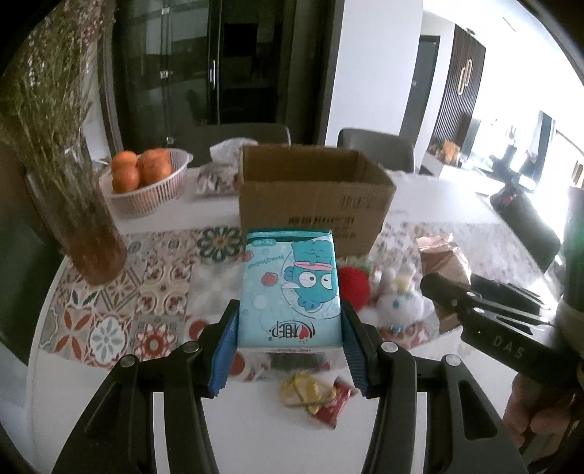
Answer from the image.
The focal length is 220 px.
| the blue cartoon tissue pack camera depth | 10.3 centimetres |
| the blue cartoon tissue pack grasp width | 4.7 centimetres |
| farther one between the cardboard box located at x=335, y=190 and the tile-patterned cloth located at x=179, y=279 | The tile-patterned cloth |
